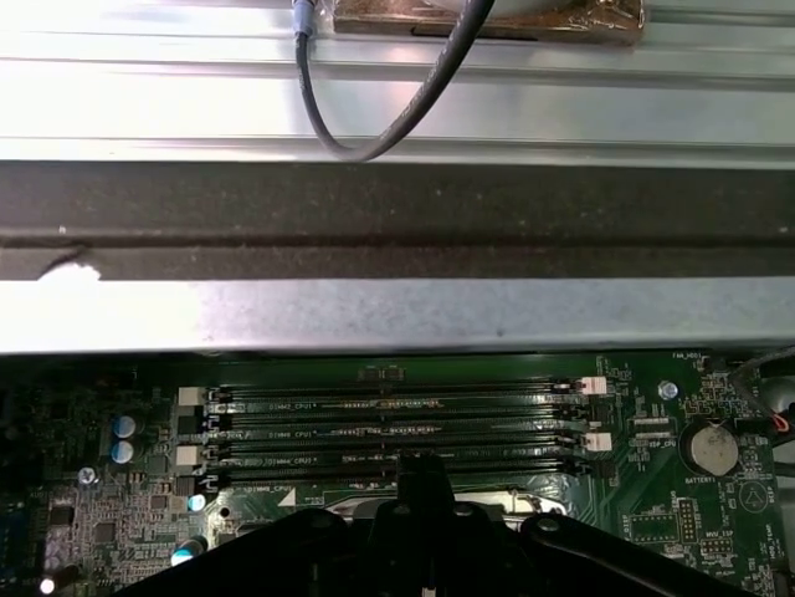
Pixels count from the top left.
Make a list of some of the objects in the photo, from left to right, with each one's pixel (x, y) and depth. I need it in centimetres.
- silver metal bar: [56, 314]; 4.7 cm
- green motherboard: [113, 464]; 18.5 cm
- blue capacitor: [123, 452]; 17.8 cm
- blue capacitor: [124, 427]; 18.0 cm
- blue capacitor: [194, 546]; 18.0 cm
- blue capacitor: [196, 503]; 17.8 cm
- black RAM slot: [232, 429]; 18.8 cm
- black RAM slot: [254, 401]; 19.1 cm
- black RAM slot: [344, 414]; 19.3 cm
- black RAM slot: [364, 474]; 19.0 cm
- black RAM slot: [411, 437]; 19.4 cm
- black RAM slot: [472, 454]; 19.4 cm
- black RAM slot: [553, 387]; 19.9 cm
- brown taped block: [589, 21]; 24.9 cm
- silver metal bar: [708, 82]; 26.1 cm
- black cable: [739, 378]; 20.8 cm
- black cable: [781, 469]; 21.9 cm

